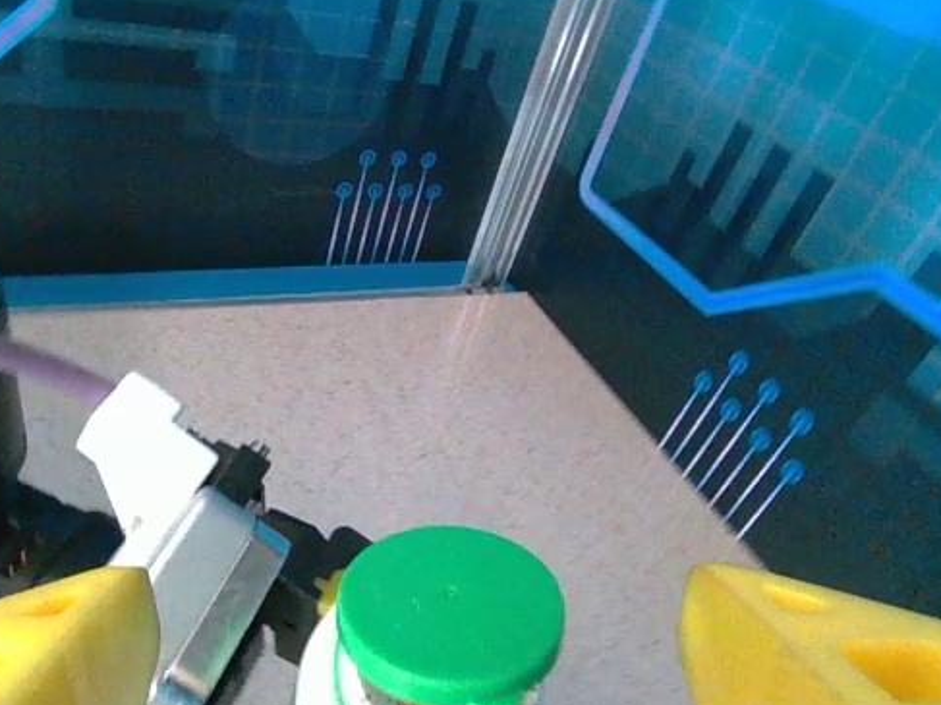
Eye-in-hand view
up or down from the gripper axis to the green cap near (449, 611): Down
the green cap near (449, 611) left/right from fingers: Right by 0.006 m
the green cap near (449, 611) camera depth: 0.133 m
